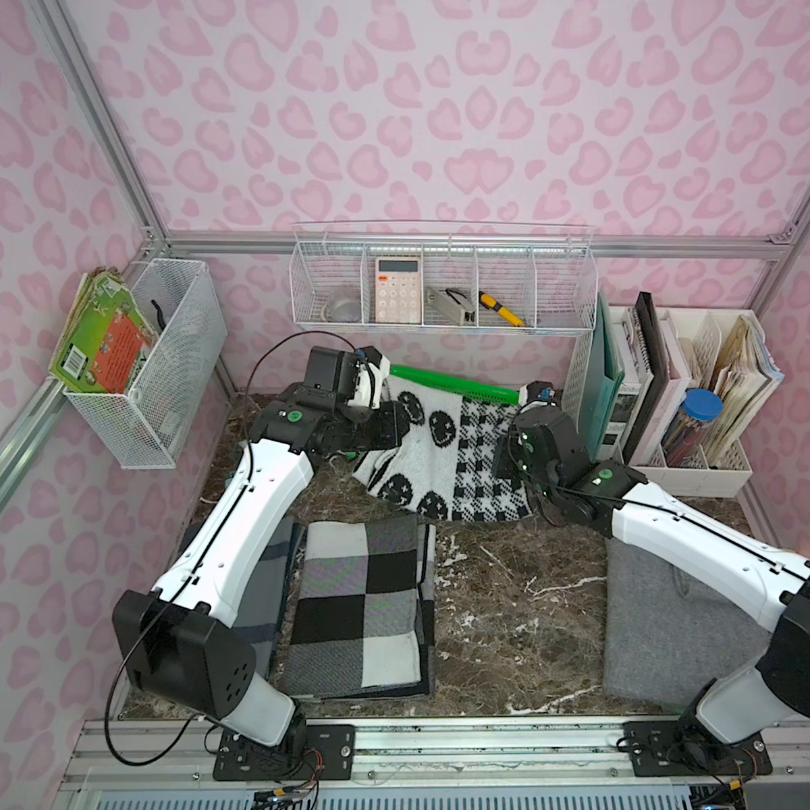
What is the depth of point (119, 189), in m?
0.86
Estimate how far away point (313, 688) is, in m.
0.80
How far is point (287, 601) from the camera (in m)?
0.90
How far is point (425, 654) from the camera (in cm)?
82.6
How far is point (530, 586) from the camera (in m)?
0.92
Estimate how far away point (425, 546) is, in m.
0.95
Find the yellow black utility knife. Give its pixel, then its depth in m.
(508, 316), 0.995 m
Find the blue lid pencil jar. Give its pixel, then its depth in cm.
(684, 445), 98.1 cm
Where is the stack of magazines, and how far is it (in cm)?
(746, 372), 88.8 cm
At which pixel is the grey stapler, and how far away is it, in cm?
(462, 311), 90.9 cm
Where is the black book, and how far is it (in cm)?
(645, 308), 93.5 cm
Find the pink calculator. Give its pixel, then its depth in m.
(398, 278), 0.964 m
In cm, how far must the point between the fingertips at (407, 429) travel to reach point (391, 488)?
9.6
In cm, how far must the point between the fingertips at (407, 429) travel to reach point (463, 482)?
13.4
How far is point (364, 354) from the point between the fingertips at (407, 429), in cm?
14.4
